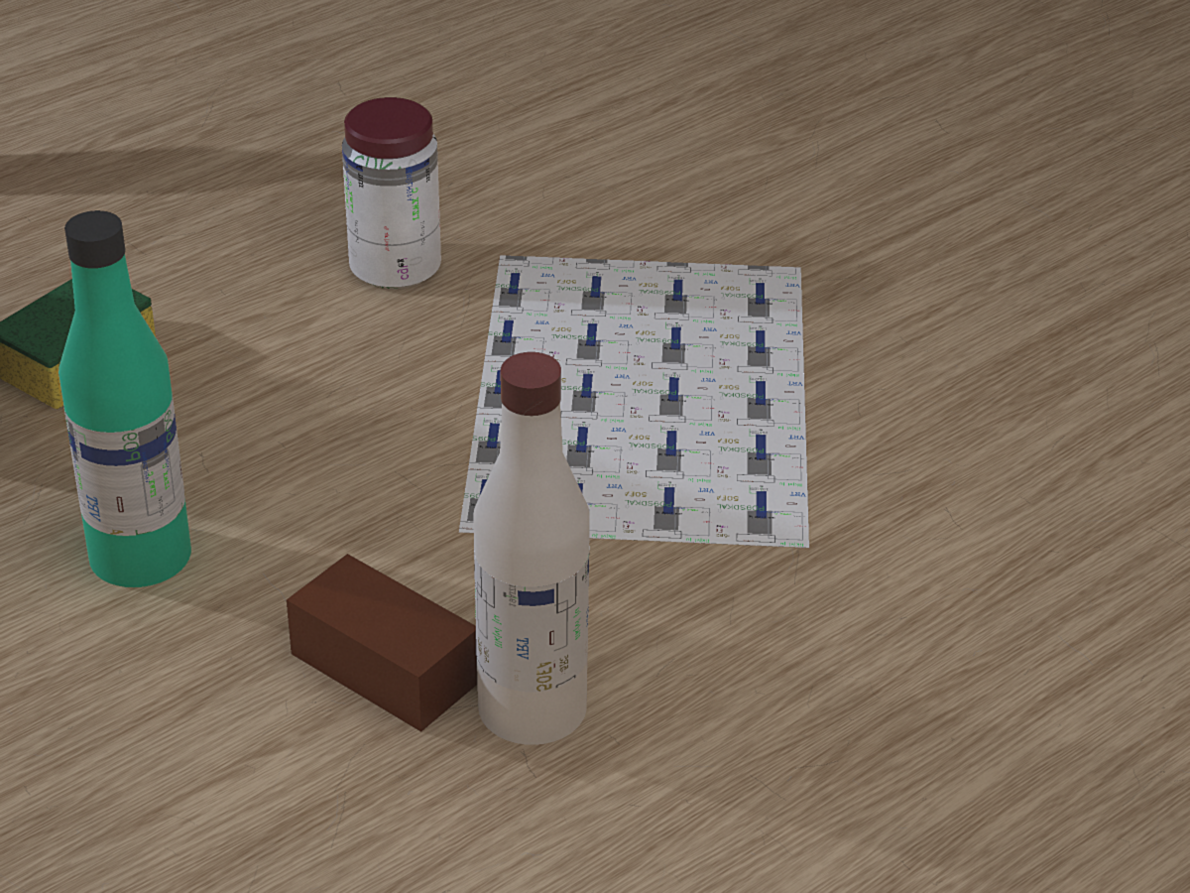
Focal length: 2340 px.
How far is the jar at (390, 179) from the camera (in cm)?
157.6
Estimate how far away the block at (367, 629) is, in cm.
130.7
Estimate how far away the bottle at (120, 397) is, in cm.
127.8
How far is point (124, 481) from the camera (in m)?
1.314
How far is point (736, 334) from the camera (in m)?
1.567
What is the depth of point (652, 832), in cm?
122.0
